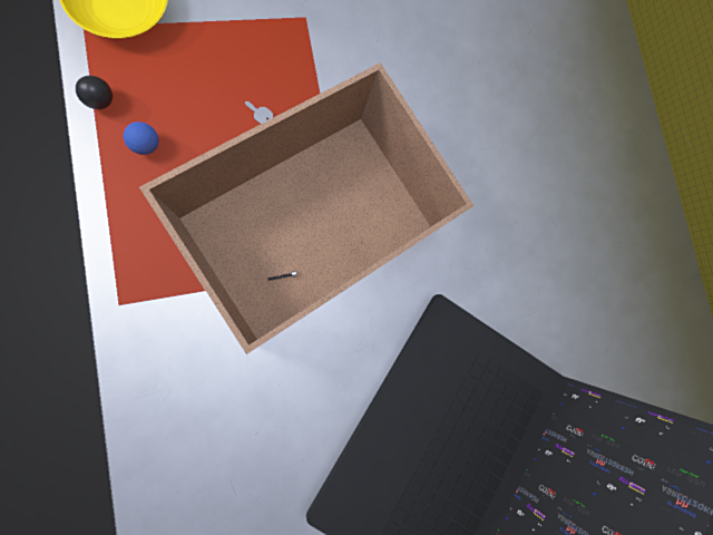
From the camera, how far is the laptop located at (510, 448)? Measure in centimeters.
I'd say 54.0 cm.

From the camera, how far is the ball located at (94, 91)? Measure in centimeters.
I'd say 48.3 cm.

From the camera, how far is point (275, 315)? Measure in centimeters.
I'd say 51.8 cm.

